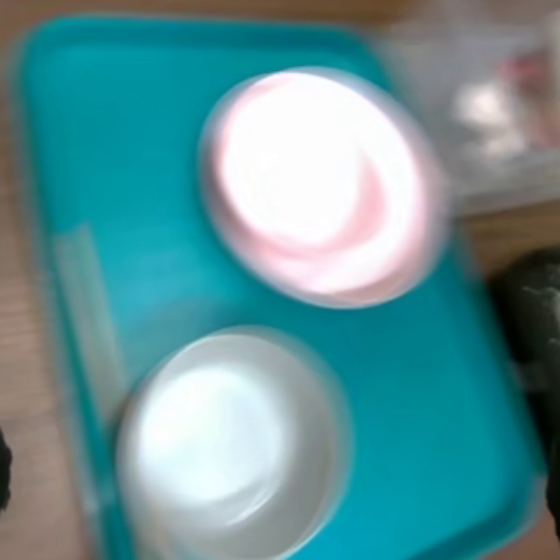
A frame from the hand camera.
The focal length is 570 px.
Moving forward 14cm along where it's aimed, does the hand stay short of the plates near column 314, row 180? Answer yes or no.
yes
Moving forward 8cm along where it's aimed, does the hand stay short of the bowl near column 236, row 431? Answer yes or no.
yes
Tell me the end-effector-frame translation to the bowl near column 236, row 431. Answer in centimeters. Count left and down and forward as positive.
(+2.7, +17.8, +18.9)
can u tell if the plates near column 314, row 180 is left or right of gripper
right
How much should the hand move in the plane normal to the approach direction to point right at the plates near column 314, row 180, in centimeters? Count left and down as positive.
(-2.5, +6.9)
